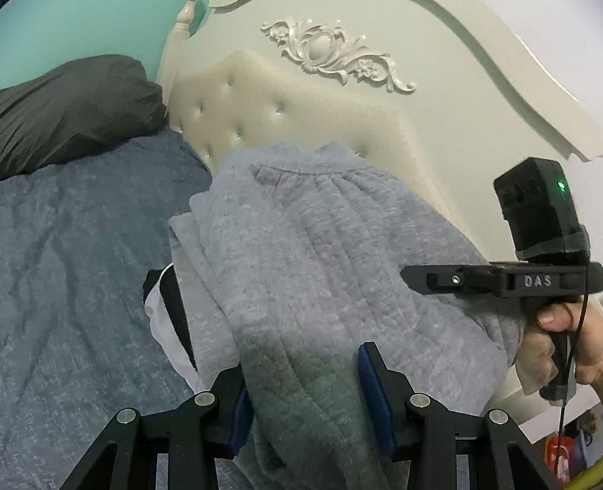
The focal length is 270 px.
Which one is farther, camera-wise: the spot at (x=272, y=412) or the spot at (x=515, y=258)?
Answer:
spot at (x=515, y=258)
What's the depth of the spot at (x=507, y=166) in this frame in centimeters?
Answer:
27.9
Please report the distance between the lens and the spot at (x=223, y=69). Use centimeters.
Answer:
56.0
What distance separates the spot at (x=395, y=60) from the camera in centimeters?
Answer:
33.6
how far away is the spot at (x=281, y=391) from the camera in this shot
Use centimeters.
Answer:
8.9
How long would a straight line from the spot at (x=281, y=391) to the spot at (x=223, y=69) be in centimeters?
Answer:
71.0
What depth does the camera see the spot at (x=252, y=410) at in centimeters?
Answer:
8.2
